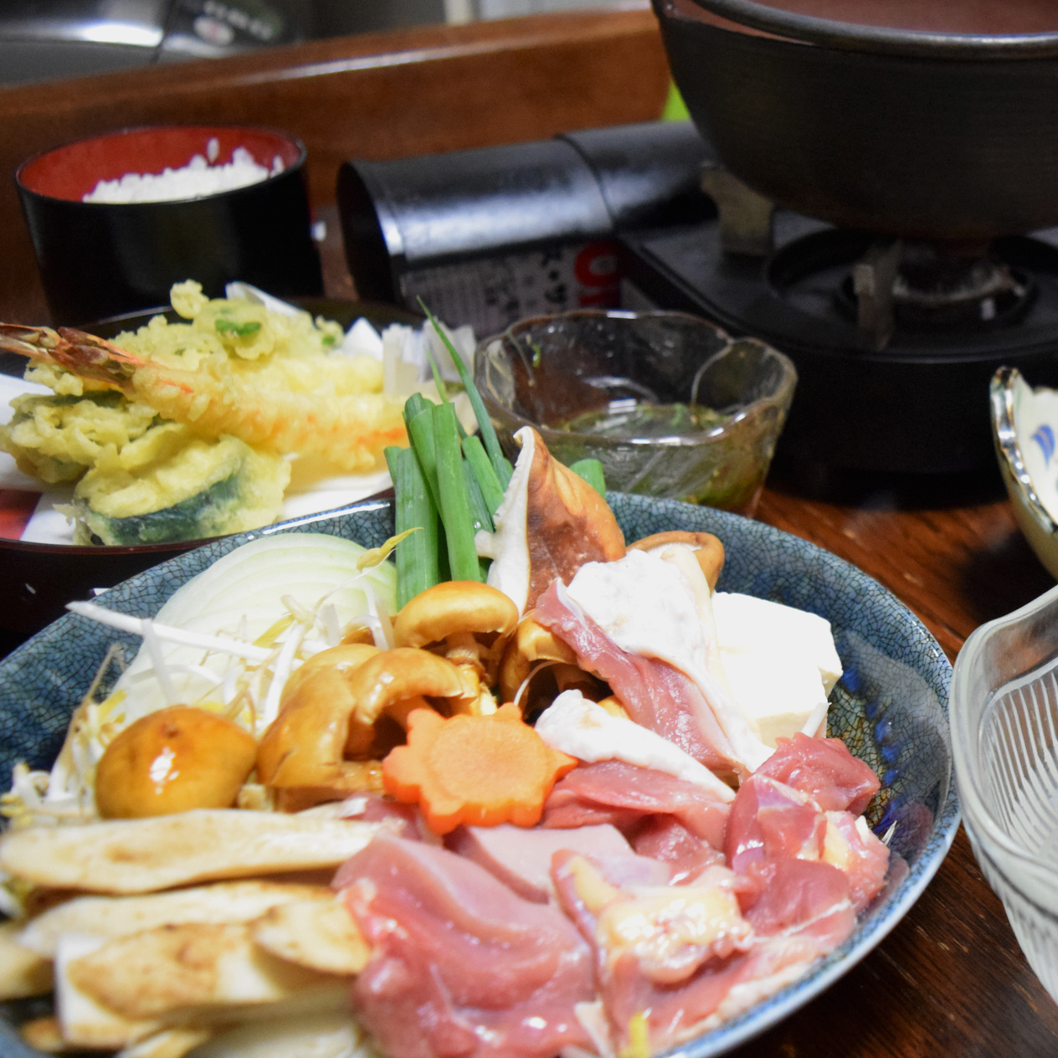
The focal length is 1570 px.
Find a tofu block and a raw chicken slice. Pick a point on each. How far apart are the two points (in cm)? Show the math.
Tofu block: pixel (777, 664), depth ≈ 41.7 cm
Raw chicken slice: pixel (660, 633), depth ≈ 41.0 cm
Gap across the image ≈ 3.3 cm
Depth gap = 41.7 - 41.0 = 0.7 cm
Straight-line distance = sqrt(gap across the image^2 + depth gap^2) = sqrt(3.3^2 + 0.7^2) = 3.4 cm
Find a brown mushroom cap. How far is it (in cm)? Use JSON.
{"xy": [564, 524], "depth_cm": 43.9}
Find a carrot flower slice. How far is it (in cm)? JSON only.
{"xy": [473, 769], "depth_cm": 37.2}
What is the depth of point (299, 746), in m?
0.37
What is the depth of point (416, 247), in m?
0.63
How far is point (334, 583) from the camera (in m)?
0.44
